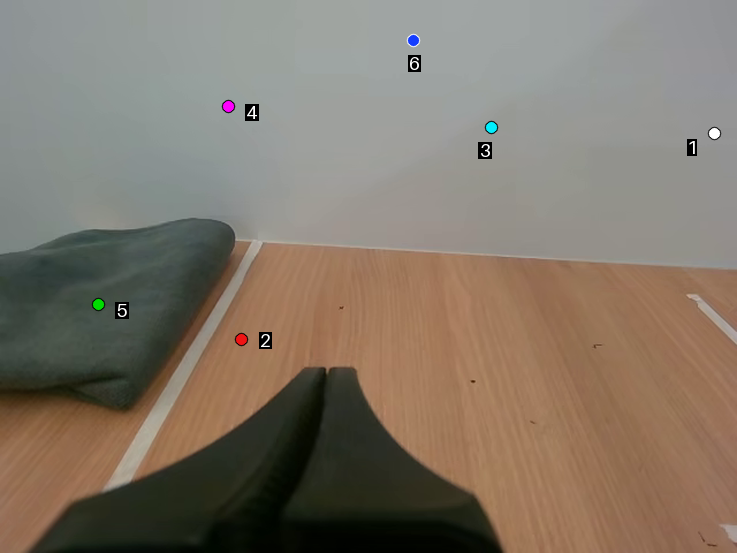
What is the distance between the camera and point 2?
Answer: 35.1cm
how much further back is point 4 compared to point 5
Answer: 8.2cm
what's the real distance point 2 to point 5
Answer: 11.0cm
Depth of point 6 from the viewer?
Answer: 38.4cm
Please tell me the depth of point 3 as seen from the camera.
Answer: 42.0cm
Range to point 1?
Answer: 41.3cm
